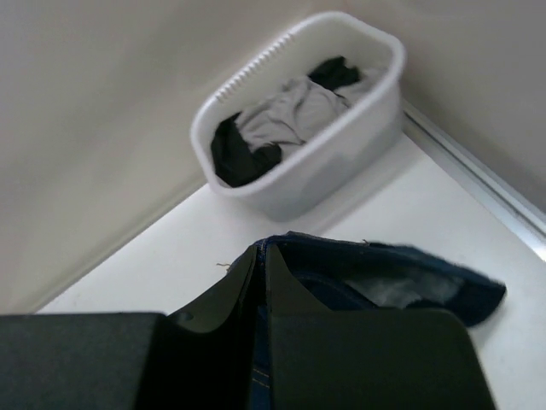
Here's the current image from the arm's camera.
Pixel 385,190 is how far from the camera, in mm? Roughly 522mm.
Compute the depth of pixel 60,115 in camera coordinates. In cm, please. 58.7cm or so.
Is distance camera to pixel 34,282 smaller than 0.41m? no
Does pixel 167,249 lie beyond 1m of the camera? no
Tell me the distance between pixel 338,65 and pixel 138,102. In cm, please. They're about 38.1cm apart.
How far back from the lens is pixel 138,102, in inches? 24.3in or so.
